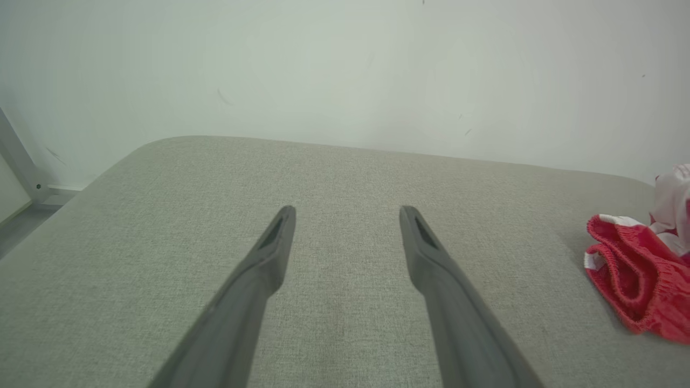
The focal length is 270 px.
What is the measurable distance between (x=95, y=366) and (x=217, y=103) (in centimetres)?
52.3

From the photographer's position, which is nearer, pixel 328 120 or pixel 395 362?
pixel 395 362

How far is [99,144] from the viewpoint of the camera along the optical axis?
617mm

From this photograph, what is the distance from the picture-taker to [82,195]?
316 millimetres

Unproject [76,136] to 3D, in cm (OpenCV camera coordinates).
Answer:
(-64.1, -11.8, 60.3)

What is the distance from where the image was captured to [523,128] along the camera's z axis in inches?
24.73

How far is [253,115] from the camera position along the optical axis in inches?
23.31

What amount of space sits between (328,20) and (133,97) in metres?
0.450

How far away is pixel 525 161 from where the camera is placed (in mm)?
676

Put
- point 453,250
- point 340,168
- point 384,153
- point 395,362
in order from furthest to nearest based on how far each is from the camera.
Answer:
point 384,153 → point 340,168 → point 453,250 → point 395,362

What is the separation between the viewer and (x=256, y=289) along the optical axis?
2.98 inches

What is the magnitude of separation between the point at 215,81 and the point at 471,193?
0.536m

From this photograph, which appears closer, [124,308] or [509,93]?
[124,308]

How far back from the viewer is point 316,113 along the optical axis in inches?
23.35

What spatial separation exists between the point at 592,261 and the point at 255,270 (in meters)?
0.339

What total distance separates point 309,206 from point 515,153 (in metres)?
0.609

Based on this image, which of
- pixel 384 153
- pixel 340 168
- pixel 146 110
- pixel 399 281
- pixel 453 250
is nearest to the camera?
pixel 399 281

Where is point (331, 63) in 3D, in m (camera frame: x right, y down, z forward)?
(-0.026, -0.251, 0.537)

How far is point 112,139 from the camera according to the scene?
24.10 inches

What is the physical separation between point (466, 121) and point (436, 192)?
34.9 centimetres

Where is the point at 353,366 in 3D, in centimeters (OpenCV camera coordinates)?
(0.6, 12.6, 18.2)

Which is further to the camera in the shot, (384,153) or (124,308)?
(384,153)

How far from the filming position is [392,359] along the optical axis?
188mm
